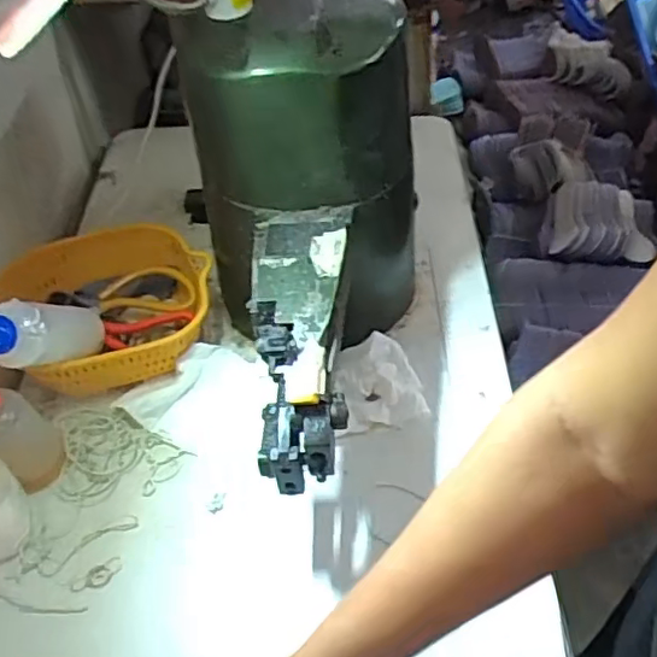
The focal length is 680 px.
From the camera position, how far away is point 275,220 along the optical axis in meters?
0.63

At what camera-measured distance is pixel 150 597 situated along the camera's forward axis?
1.961 ft

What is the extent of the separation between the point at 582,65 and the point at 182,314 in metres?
1.76

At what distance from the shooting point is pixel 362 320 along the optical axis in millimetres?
869

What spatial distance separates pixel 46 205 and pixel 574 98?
62.83 inches

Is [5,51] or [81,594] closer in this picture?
[5,51]

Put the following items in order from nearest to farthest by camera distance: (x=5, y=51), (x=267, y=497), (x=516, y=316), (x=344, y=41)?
1. (x=5, y=51)
2. (x=344, y=41)
3. (x=267, y=497)
4. (x=516, y=316)

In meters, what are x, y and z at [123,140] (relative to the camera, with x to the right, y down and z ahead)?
(-0.310, -0.286, 1.087)

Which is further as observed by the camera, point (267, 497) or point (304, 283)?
point (267, 497)

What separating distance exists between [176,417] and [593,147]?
142.0 cm

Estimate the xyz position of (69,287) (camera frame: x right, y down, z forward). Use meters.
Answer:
(-0.296, -0.046, 0.815)

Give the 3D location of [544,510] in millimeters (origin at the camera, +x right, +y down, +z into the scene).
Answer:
(113, 95, 347)

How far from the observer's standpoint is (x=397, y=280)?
33.55 inches

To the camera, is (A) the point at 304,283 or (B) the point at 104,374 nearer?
(A) the point at 304,283

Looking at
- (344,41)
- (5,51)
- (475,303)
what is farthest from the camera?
(475,303)

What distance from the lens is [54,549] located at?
62.4 centimetres

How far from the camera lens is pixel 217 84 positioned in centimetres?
57.1

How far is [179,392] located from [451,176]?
67.3 cm

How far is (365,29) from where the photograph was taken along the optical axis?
1.907ft

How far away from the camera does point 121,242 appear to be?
31.83 inches

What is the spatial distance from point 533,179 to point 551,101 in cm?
35.9

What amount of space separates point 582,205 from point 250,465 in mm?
1147

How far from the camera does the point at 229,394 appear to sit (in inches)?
28.14
